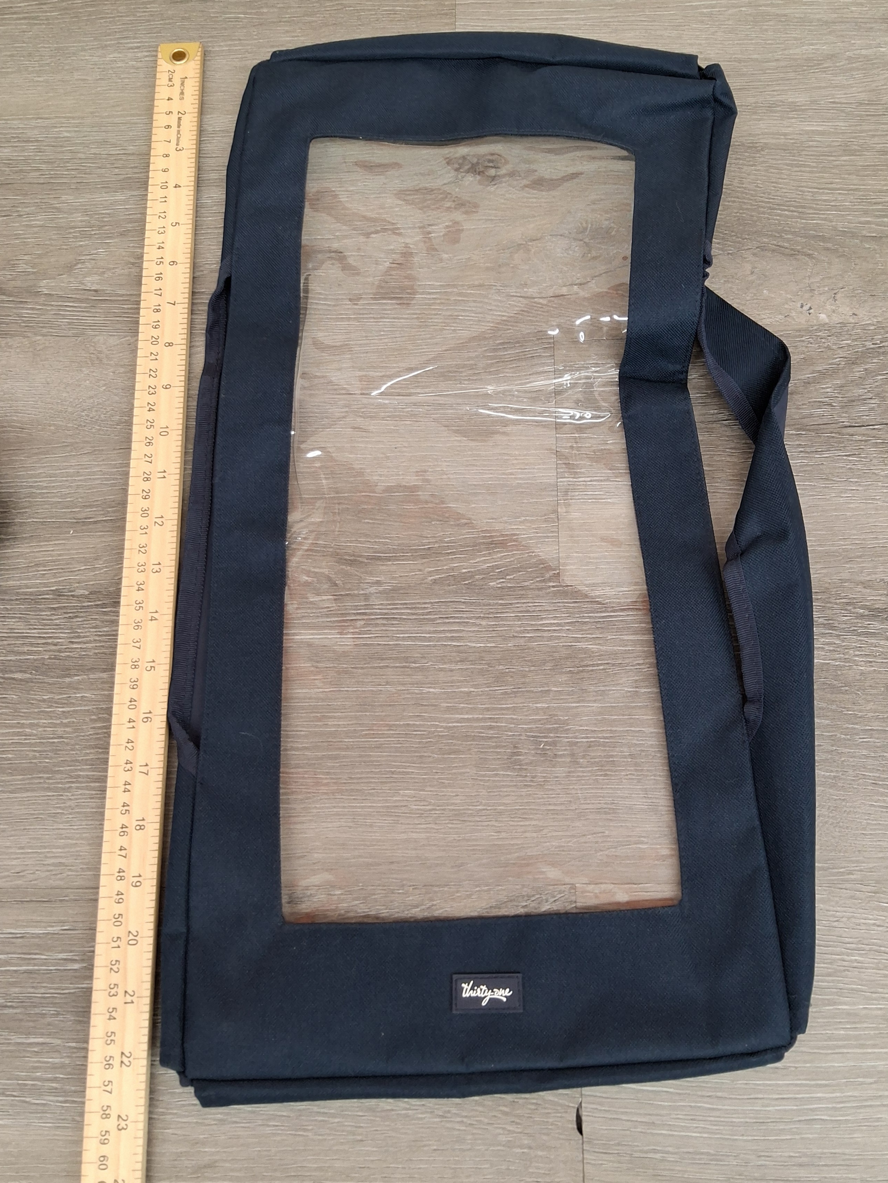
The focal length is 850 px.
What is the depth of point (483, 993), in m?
0.380
